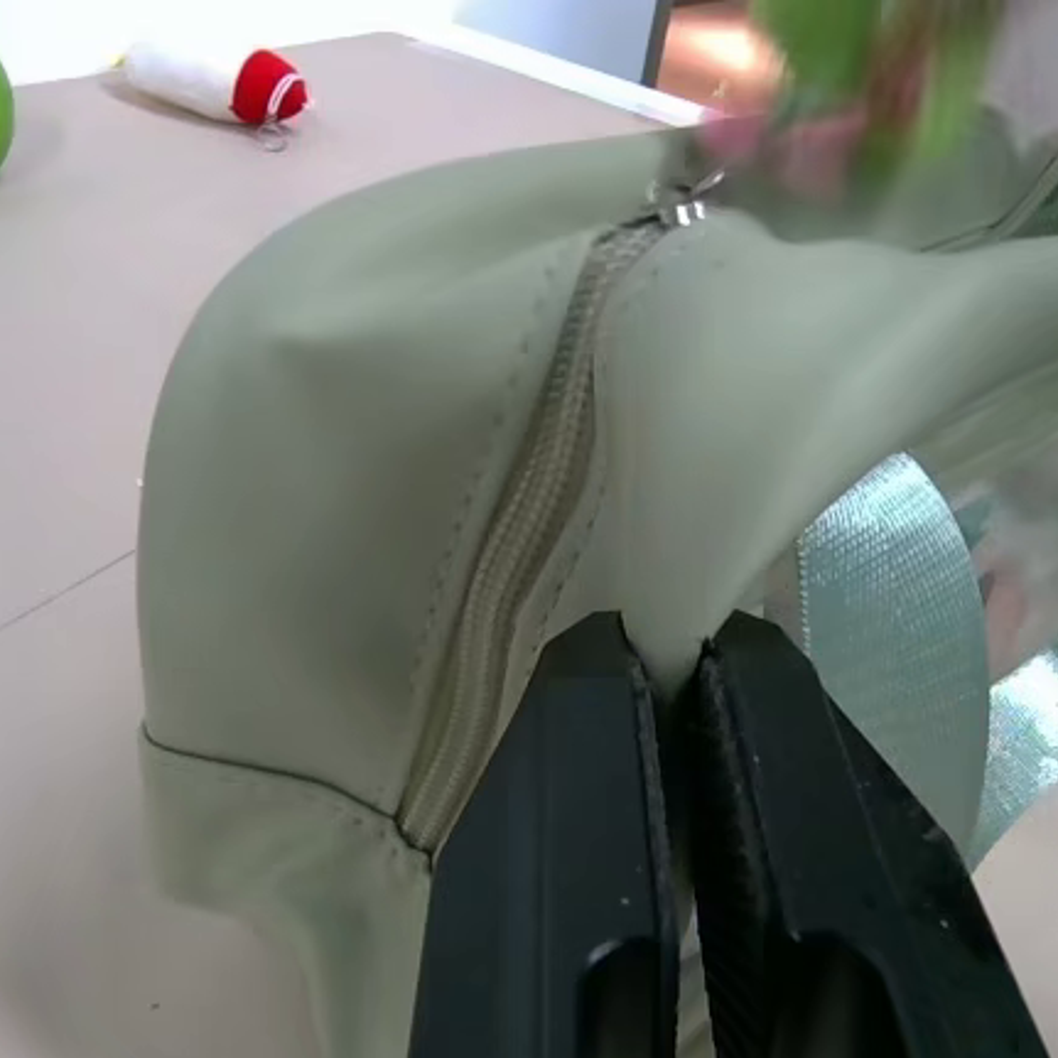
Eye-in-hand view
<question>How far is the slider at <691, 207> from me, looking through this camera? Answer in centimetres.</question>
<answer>The depth is 11.8 cm.</answer>
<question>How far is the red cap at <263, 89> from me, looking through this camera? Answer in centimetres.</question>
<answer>The depth is 53.7 cm.</answer>
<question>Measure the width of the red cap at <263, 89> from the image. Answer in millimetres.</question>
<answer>I'd put it at 37 mm.</answer>
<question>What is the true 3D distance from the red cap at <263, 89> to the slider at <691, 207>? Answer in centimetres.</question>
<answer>roughly 51.3 cm</answer>
